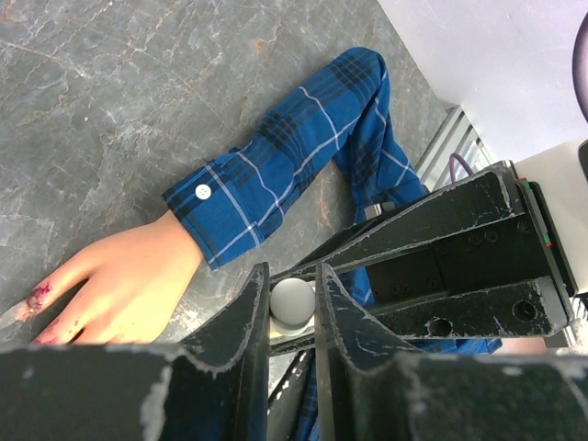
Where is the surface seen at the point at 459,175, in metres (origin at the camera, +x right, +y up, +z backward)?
(0.275, 0.075, -0.653)

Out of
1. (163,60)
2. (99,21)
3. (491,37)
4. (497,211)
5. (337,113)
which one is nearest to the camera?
(497,211)

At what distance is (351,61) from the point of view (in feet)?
1.499

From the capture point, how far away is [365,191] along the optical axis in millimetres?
460

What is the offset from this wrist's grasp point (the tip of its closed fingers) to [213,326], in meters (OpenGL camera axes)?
(-0.018, -0.005, 0.061)

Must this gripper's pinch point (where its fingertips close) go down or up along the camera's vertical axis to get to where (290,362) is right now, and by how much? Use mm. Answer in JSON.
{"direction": "down", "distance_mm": 129}

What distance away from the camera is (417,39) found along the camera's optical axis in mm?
642

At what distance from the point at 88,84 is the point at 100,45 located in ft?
0.131

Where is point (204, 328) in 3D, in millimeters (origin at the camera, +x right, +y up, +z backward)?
(-20, -24, -88)

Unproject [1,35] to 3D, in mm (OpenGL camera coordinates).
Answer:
(-225, 142, -306)

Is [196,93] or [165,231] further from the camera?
[196,93]

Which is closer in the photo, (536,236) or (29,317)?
(536,236)

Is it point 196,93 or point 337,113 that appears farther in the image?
point 337,113

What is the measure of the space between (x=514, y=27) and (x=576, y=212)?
533 millimetres

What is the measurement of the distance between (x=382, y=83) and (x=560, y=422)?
1.557ft

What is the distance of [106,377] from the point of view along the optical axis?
0.109 ft

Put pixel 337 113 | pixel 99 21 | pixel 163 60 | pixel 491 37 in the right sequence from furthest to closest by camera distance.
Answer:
pixel 491 37, pixel 337 113, pixel 163 60, pixel 99 21

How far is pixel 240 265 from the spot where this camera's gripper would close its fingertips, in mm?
253

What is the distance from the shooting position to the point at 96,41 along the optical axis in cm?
34.7

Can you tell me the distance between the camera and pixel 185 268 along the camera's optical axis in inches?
12.68

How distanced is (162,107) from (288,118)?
0.400 feet

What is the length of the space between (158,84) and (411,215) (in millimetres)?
298

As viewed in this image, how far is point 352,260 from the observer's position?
6.87 inches

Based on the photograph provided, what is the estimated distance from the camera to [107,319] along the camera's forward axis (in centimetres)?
28.7

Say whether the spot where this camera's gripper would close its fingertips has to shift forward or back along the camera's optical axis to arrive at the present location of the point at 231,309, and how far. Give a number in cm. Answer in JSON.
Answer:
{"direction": "back", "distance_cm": 5.1}

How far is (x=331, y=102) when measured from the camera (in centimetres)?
43.3

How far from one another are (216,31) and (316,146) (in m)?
0.161
